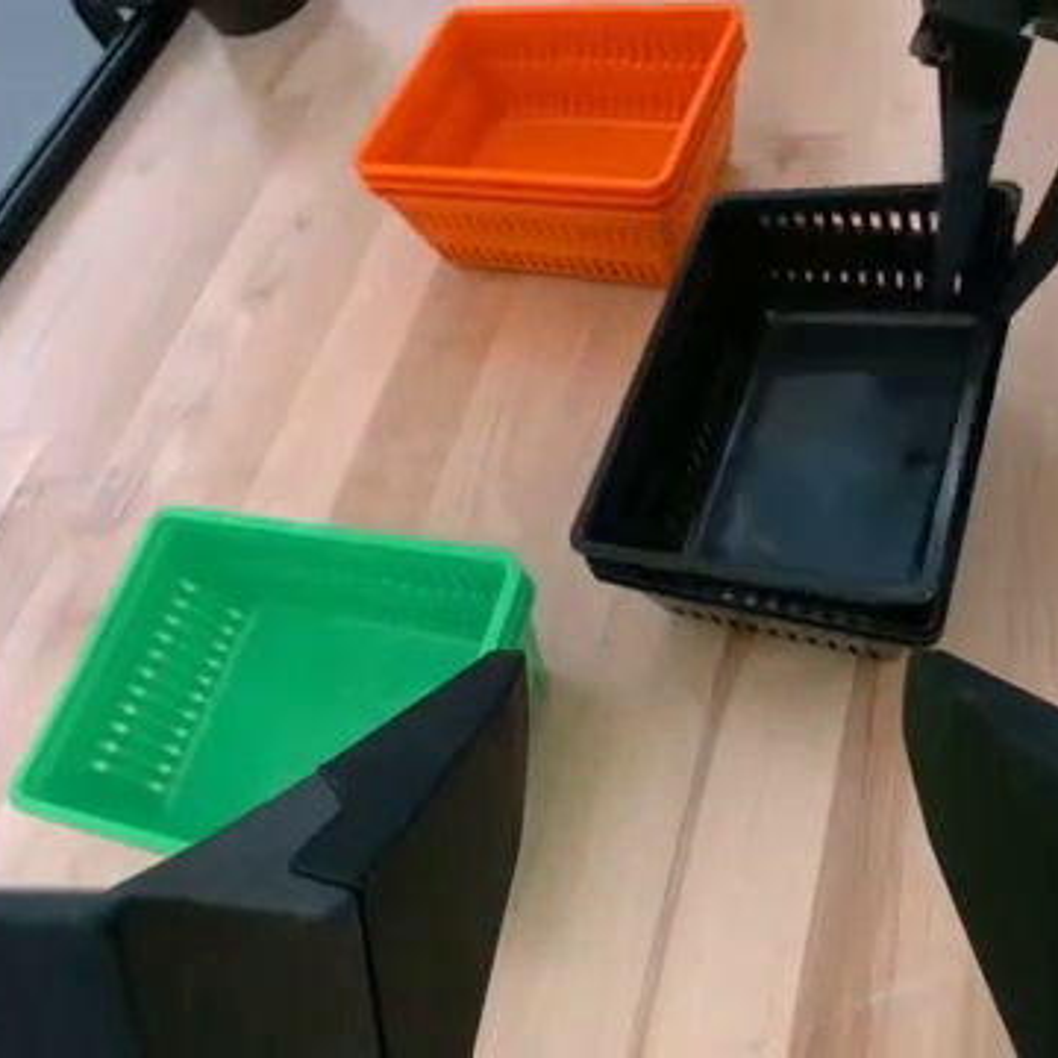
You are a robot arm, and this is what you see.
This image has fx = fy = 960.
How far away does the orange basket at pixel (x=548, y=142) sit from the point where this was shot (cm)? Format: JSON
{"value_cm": 49.3}
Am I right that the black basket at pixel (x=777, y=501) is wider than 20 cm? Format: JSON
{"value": false}
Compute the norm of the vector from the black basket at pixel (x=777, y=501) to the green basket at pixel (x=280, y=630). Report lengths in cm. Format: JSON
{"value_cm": 20.7}
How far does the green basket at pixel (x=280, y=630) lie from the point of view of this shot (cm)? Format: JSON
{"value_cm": 38.7}
